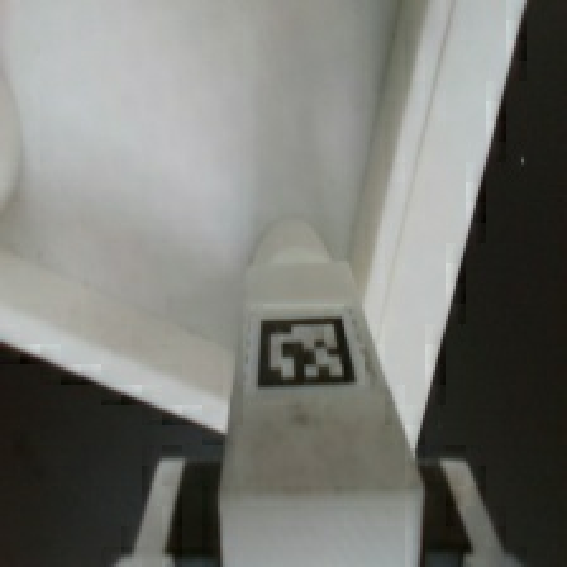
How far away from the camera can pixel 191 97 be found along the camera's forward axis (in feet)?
0.46

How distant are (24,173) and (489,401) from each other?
0.18 metres

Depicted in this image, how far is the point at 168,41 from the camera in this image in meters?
0.14

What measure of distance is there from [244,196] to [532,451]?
0.14 metres

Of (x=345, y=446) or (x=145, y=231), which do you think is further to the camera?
(x=145, y=231)

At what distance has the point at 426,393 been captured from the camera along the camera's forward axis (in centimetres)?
13.5

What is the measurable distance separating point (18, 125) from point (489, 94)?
0.502 ft

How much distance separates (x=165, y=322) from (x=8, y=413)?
0.217ft

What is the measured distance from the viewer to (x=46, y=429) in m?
0.16

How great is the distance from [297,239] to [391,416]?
0.242 feet

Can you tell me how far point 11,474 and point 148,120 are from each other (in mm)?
99

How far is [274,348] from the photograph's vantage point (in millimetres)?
82

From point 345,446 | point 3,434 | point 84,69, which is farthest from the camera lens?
point 3,434

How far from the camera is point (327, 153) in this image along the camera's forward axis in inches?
5.70

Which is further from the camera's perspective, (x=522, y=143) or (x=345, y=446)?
(x=522, y=143)

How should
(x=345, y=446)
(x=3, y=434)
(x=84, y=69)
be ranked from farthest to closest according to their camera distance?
(x=3, y=434) → (x=84, y=69) → (x=345, y=446)

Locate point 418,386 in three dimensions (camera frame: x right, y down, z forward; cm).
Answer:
(4.4, 2.0, 13.4)

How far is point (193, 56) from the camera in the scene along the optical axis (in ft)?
0.45

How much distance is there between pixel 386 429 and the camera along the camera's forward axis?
0.07m

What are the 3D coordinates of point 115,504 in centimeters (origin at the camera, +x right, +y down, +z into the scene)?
(-7.1, 5.2, 16.5)

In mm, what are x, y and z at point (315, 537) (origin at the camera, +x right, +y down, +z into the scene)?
(4, 22, 59)

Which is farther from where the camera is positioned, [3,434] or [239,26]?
[3,434]

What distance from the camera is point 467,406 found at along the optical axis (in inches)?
6.57
